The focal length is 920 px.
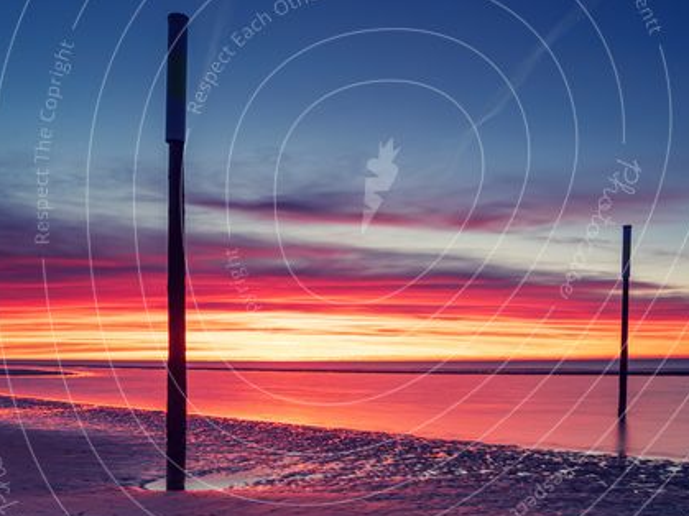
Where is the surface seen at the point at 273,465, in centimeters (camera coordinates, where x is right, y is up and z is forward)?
(-149, -442, 1983)

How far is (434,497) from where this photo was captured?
15.4 m

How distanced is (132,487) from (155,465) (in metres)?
4.65

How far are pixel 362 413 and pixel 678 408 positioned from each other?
1575 centimetres

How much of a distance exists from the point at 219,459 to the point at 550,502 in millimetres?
8546

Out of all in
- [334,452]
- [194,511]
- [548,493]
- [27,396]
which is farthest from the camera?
[27,396]

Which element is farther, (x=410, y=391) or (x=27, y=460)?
(x=410, y=391)

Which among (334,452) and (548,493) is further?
(334,452)

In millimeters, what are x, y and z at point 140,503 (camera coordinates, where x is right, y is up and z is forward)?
(-2821, -3407, 13016)

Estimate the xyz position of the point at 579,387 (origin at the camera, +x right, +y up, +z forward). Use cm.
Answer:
(1777, -975, 6933)

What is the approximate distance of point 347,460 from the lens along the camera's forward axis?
21.2 metres

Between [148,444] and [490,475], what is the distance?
1009 centimetres

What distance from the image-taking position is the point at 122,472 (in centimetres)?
1835

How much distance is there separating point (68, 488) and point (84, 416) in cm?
1956

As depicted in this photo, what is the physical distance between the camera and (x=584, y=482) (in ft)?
57.8

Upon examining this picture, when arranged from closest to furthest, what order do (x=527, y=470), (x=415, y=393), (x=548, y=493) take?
(x=548, y=493) → (x=527, y=470) → (x=415, y=393)

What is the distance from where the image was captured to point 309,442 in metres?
25.7

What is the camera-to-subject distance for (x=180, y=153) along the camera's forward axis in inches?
537

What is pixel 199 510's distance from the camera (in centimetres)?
1262

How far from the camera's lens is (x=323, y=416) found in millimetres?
37228

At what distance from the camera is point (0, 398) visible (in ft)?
149

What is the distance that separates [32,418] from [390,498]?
21734 mm

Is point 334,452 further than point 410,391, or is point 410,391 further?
point 410,391
